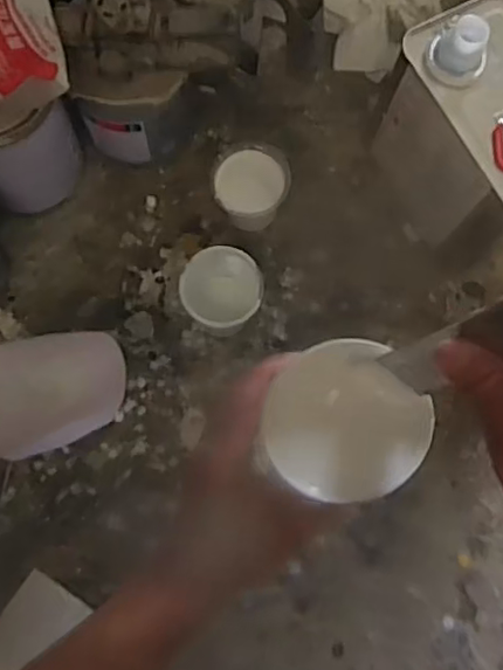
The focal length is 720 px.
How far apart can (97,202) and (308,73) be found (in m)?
0.236

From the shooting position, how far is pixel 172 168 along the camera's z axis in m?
0.693

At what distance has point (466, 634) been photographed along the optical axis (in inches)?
24.74

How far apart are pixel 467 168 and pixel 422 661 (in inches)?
16.04

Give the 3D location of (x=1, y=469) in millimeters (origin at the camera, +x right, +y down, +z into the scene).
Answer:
(-219, 117, 629)

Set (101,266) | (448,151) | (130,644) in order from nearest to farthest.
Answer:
(130,644) → (448,151) → (101,266)

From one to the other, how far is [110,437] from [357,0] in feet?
1.579

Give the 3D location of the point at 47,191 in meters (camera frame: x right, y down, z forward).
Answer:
(-0.194, -0.137, 0.667)

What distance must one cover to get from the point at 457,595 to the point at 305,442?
0.316 meters

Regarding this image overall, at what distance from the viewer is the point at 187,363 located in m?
0.660

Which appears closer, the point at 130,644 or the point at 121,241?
the point at 130,644

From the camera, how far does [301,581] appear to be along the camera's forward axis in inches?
24.79

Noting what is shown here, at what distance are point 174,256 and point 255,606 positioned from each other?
0.318 meters

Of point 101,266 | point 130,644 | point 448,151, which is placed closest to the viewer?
point 130,644

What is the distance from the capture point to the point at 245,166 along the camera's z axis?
624 millimetres

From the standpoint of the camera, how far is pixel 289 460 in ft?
1.319

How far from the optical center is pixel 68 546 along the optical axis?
622 mm

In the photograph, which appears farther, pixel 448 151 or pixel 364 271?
pixel 364 271

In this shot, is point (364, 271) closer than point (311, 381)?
No

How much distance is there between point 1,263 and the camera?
66.2 cm

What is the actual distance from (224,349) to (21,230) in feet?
0.748

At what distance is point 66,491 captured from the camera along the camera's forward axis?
0.630m

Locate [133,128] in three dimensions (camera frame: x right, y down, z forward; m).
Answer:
(-0.102, -0.179, 0.605)
